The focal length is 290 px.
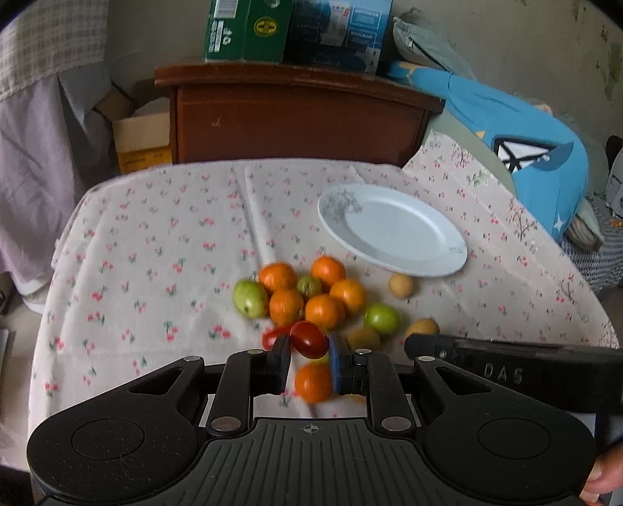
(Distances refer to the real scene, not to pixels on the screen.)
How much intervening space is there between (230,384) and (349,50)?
27.71 inches

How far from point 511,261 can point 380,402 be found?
15.72 inches

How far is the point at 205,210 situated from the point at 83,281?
17.5 centimetres

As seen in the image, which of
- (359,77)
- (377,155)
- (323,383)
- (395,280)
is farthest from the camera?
(377,155)

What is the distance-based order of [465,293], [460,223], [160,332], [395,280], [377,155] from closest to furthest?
1. [160,332]
2. [395,280]
3. [465,293]
4. [460,223]
5. [377,155]

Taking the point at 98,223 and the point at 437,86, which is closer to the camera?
the point at 98,223

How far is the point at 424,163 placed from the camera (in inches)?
19.73

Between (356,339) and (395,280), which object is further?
(395,280)

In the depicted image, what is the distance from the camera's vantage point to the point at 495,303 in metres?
0.301

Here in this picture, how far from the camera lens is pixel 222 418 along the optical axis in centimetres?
6.2

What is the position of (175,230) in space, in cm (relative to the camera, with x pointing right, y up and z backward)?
(-15.9, 4.5, -30.9)

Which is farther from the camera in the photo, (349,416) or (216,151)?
(216,151)

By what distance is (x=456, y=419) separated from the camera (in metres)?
0.058

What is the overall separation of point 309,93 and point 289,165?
0.126 metres

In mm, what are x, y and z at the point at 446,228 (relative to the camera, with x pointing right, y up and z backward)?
(194, 58, -385)

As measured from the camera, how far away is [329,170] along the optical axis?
0.474 m

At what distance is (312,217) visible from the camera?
366mm

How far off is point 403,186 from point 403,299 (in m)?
0.279

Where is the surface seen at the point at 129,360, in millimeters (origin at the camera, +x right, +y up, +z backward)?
(-144, -72, -188)

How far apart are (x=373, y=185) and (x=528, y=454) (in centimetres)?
43.7

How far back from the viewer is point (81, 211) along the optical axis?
30.5 cm

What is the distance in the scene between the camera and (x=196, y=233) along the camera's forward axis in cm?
31.1

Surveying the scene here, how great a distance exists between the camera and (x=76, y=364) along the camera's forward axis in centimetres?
16.8
